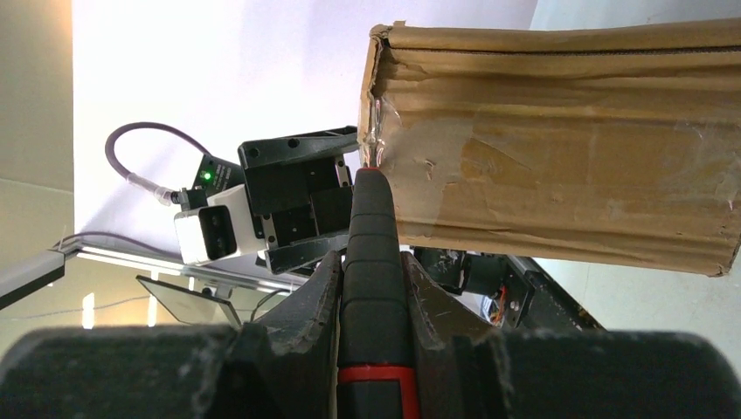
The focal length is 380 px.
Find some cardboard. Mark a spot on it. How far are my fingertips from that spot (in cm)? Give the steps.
Where the fingertips would meet: at (372, 255), depth ≈ 14.9 cm
Cardboard: at (557, 135), depth ≈ 21.4 cm
Ahead = object depth − fingertip depth = 21.4 − 14.9 = 6.5 cm
Right of the fingertips ≈ 10.5 cm
Down from the fingertips ≈ -6.0 cm
Total distance = √(ahead² + right² + down²) = √(6.5² + 10.5² + (-6.0)²) = 13.7 cm
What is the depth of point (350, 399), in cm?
8.6
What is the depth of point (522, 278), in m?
0.541
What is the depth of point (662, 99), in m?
0.198
